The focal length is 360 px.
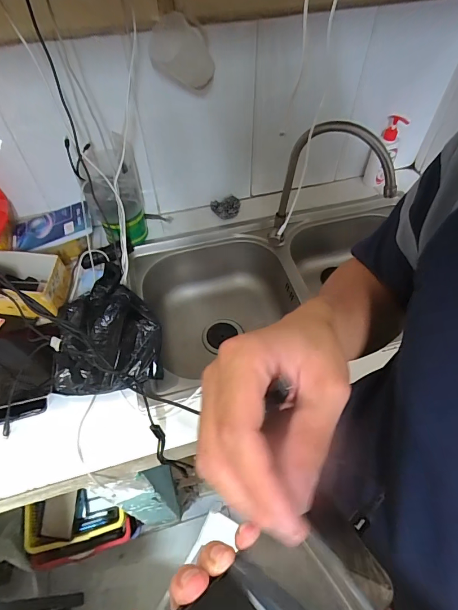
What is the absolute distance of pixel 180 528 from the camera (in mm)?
1222

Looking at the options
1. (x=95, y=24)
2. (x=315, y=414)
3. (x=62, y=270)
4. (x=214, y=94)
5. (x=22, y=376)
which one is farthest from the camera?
(x=22, y=376)

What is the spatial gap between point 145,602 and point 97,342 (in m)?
1.01

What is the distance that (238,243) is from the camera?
34.92 inches

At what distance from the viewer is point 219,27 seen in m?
0.54

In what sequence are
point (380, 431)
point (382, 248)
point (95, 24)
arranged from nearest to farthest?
point (380, 431) < point (382, 248) < point (95, 24)

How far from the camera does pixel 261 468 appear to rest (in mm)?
156

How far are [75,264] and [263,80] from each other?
0.60 m

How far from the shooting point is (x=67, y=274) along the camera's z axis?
0.74 metres

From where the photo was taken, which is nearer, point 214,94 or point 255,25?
point 255,25

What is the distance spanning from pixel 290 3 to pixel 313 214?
436 mm

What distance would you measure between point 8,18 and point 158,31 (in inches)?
7.57

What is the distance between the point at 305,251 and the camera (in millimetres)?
944

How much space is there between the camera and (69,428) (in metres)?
0.61

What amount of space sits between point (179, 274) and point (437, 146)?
74.7 centimetres

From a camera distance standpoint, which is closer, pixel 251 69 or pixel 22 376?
pixel 251 69

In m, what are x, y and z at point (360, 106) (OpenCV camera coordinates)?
(0.298, -0.450, 0.815)

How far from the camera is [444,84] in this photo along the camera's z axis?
81.6 cm

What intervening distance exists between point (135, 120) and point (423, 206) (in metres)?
0.61

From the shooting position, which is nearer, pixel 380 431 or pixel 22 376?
pixel 380 431

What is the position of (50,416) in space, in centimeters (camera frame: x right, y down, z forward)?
(-30.8, 19.3, 62.0)

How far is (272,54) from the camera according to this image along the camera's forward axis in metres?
0.70

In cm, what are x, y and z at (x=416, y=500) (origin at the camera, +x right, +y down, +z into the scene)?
(13.5, 14.0, 25.7)
